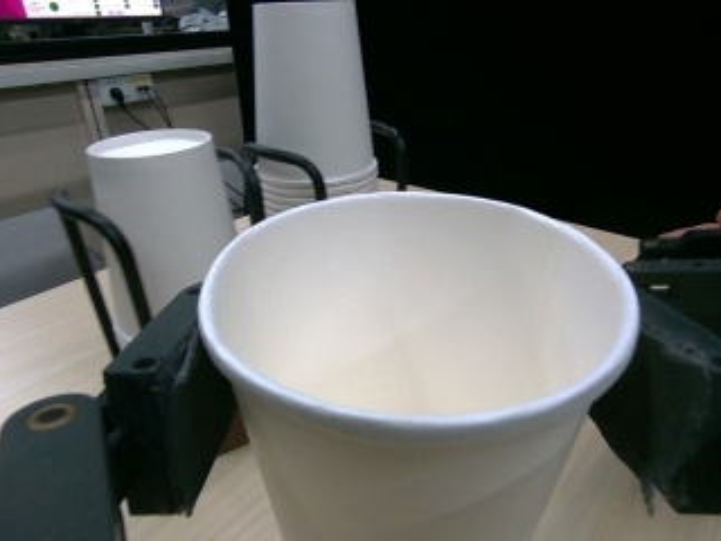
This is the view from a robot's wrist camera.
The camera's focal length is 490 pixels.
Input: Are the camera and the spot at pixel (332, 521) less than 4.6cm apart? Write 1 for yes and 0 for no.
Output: 0
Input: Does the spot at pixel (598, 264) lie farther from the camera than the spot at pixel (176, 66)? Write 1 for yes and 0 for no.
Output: 0
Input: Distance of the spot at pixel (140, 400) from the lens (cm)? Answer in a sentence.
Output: The camera is 6.6cm from the spot at pixel (140, 400).
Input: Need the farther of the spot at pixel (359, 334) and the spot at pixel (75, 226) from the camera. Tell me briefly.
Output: the spot at pixel (75, 226)
